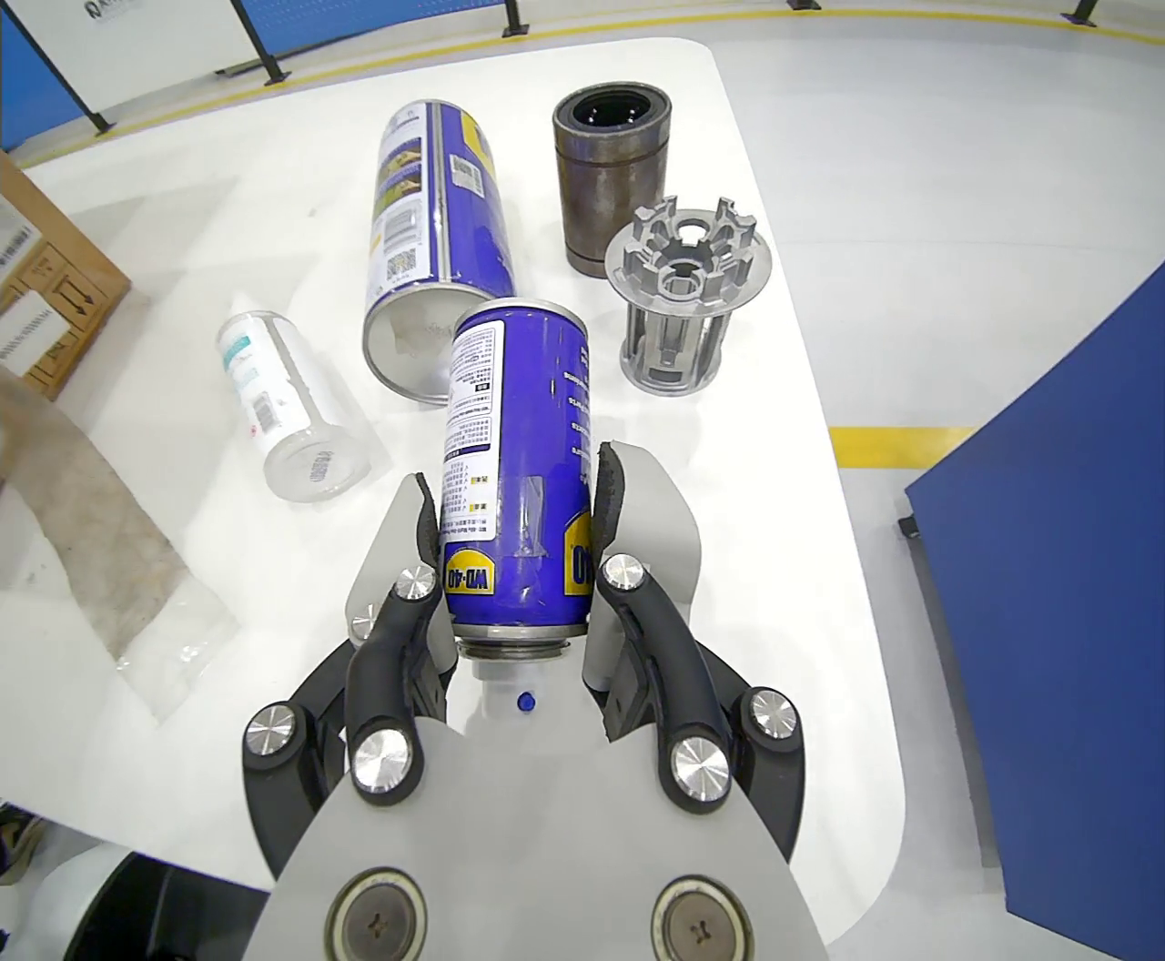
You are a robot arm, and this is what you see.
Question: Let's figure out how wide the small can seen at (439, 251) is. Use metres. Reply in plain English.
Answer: The small can seen at (439, 251) is roughly 0.058 m across.

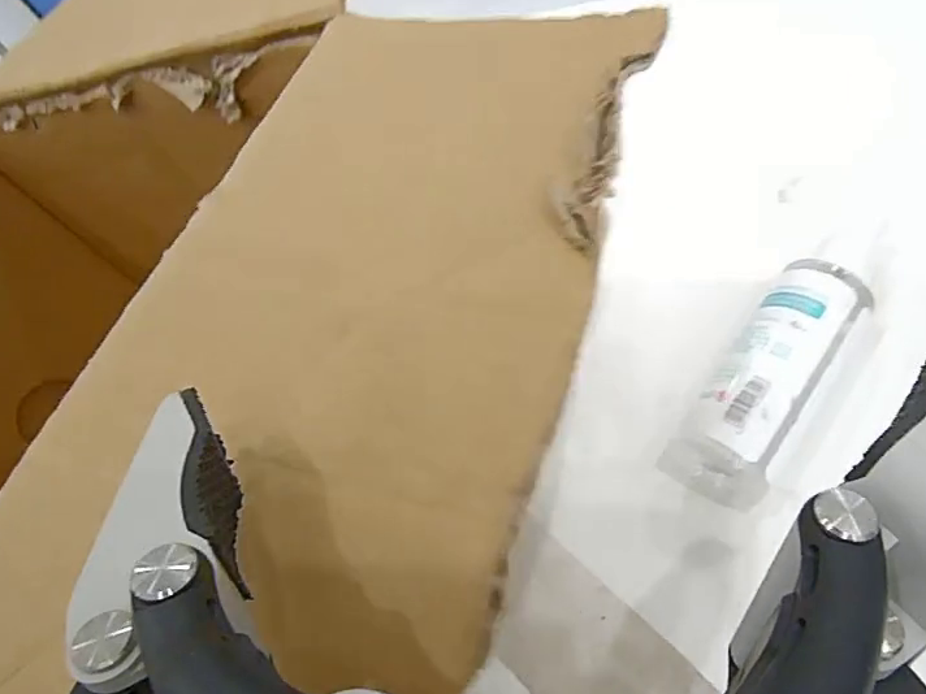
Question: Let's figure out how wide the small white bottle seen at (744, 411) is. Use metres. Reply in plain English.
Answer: The small white bottle seen at (744, 411) is roughly 0.037 m across.

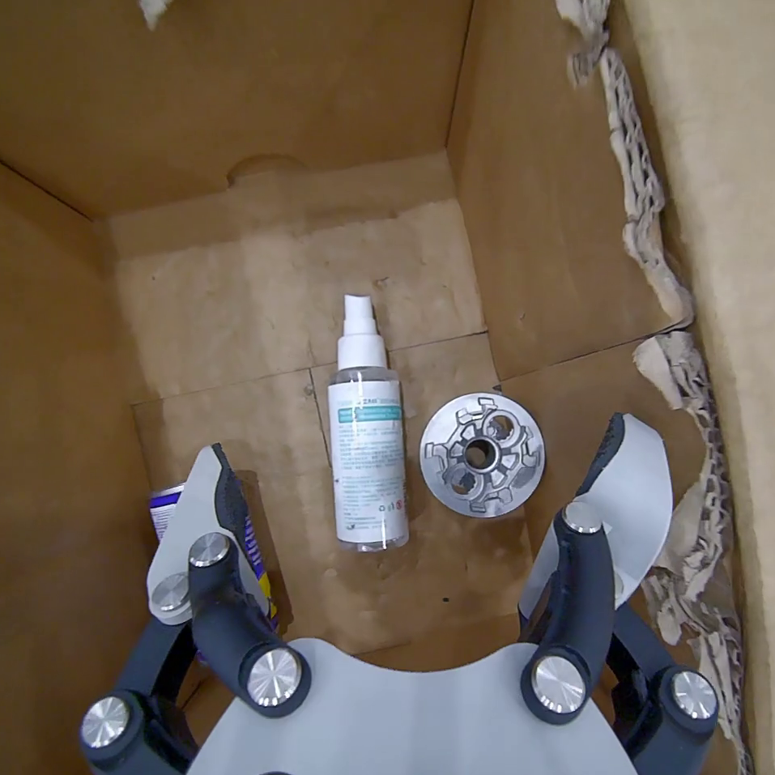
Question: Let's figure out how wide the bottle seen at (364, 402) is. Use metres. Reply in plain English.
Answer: The bottle seen at (364, 402) is roughly 0.037 m across.

